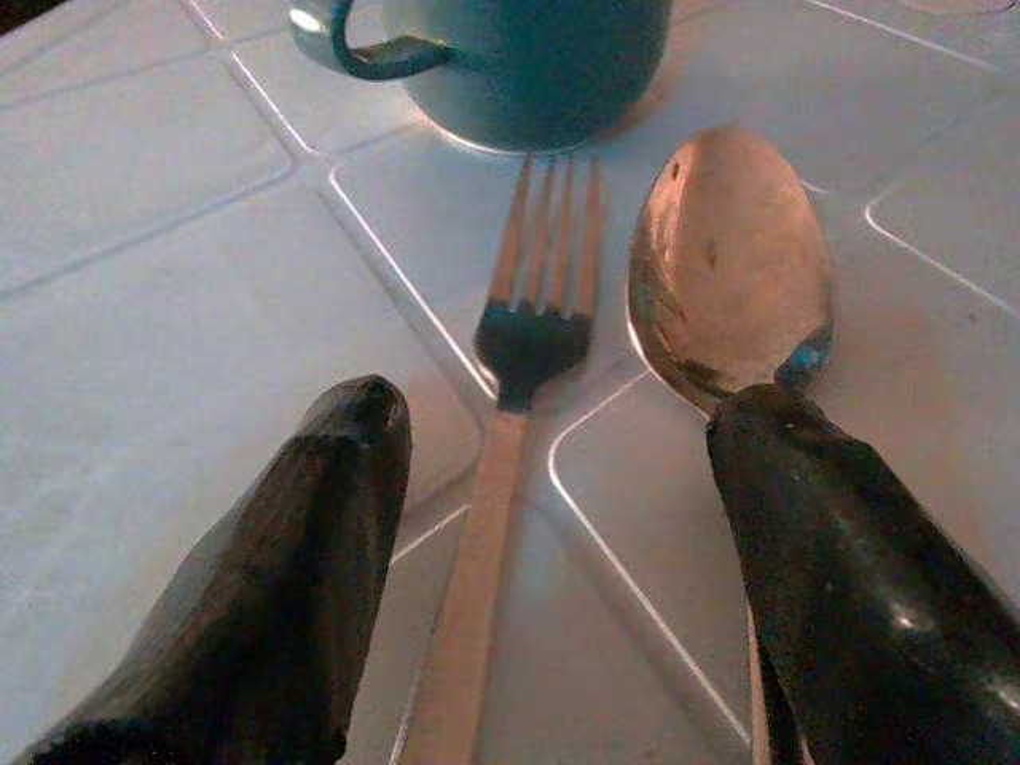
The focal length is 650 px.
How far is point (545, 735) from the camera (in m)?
0.087
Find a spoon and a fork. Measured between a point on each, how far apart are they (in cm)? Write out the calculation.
Spoon: at (732, 271), depth: about 12.0 cm
Fork: at (506, 432), depth: about 11.7 cm
Gap in the image plane: about 5.1 cm
Depth gap = 12.0 - 11.7 = 0.3 cm
Distance = sqrt(gap in the image plane^2 + depth gap^2) = sqrt(5.1^2 + 0.3^2) = 5.1 cm
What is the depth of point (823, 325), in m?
0.117
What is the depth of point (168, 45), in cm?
22.9
